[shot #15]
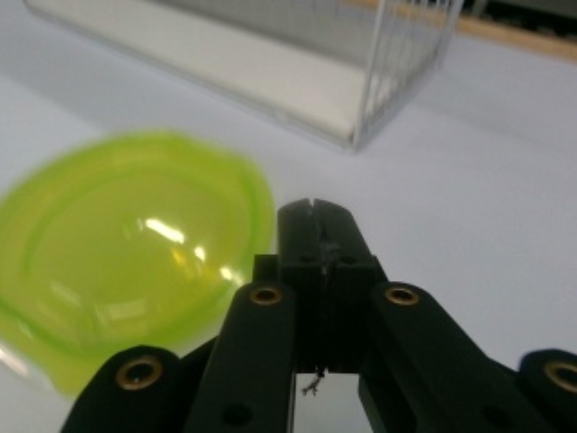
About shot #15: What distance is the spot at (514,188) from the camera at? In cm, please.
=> The spot at (514,188) sits about 24.6 centimetres away.
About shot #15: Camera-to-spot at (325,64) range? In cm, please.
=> Roughly 31.5 centimetres from the viewpoint.
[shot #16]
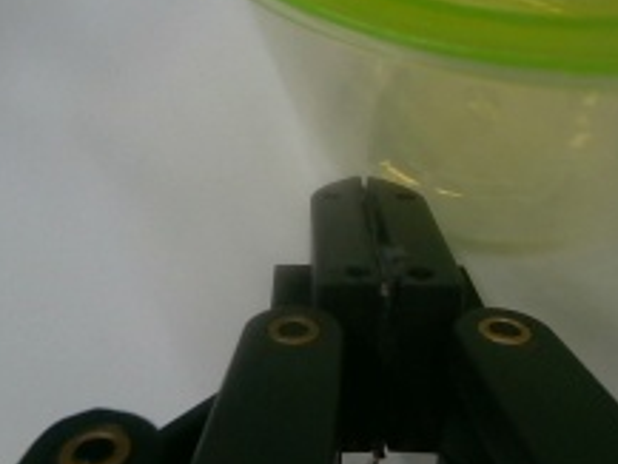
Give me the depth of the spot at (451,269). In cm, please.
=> That's 7.9 centimetres.
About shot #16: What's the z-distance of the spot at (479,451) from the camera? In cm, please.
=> Approximately 7.1 centimetres.
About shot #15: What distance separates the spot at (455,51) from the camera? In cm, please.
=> The depth is 36.6 centimetres.
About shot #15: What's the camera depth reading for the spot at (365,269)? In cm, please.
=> The camera is 7.7 centimetres from the spot at (365,269).
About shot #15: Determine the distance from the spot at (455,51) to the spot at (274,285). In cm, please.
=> I'd say 37.0 centimetres.
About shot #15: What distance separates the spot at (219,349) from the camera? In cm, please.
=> About 5.9 centimetres from the camera.
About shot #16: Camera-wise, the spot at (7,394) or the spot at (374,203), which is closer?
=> The spot at (374,203) is closer to the camera.
